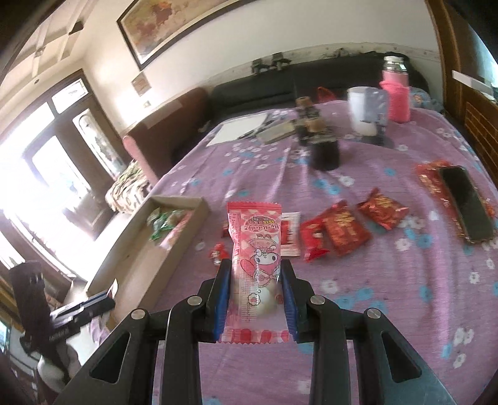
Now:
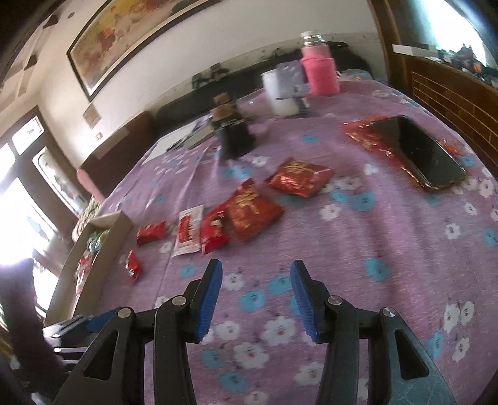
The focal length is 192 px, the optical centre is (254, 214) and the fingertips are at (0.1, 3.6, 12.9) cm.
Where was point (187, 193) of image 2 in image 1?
[277, 195]
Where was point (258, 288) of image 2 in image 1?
[349, 294]
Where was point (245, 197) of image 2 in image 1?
[343, 218]
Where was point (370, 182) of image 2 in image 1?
[431, 227]
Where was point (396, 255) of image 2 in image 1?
[438, 286]
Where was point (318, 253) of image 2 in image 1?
[392, 275]
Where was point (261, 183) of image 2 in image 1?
[352, 205]
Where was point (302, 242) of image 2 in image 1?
[381, 264]
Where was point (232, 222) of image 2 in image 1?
[331, 237]
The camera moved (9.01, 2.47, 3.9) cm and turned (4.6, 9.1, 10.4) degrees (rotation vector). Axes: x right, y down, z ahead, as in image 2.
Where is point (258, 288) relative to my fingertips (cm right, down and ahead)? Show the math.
In image 1: (349, 294)
Lens distortion: too large to triangulate
Depth ≈ 15.3 cm
Right of the camera ≈ 0.4 cm
Down from the camera ≈ 6.3 cm
From the fingertips = (right, down, depth) - fingertips = (0.4, 6.3, 15.3) - (0.1, 3.6, 12.9) = (0.3, 2.7, 2.4) cm
Would the fingertips close on that exact spot? no
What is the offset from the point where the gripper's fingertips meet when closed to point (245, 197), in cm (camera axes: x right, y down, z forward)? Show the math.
In image 1: (343, 218)
Lens distortion: too large to triangulate
Depth ≈ 21.0 cm
Right of the camera = (x - centre x) * depth / focal length = (245 - 254) * 21.0 / 192 = -1.0 cm
Down from the camera = (y - centre y) * depth / focal length = (197 - 214) * 21.0 / 192 = -1.9 cm
From the fingertips = (right, down, depth) - fingertips = (-1.0, -1.9, 21.0) - (0.1, 3.6, 12.9) = (-1.1, -5.5, 8.1) cm
Would the fingertips close on that exact spot? no
